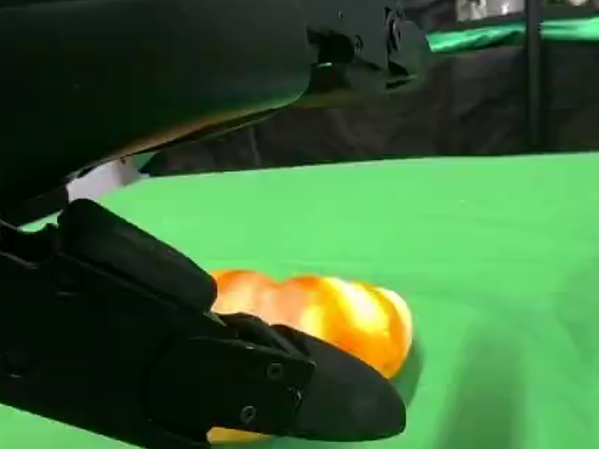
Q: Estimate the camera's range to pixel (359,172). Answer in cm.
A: 58.3 centimeters
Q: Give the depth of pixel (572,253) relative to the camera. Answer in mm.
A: 294 millimeters
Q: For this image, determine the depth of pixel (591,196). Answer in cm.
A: 38.2 centimeters
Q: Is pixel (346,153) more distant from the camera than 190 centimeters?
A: no
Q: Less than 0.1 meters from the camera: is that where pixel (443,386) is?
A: no
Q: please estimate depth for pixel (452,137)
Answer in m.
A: 1.013 meters
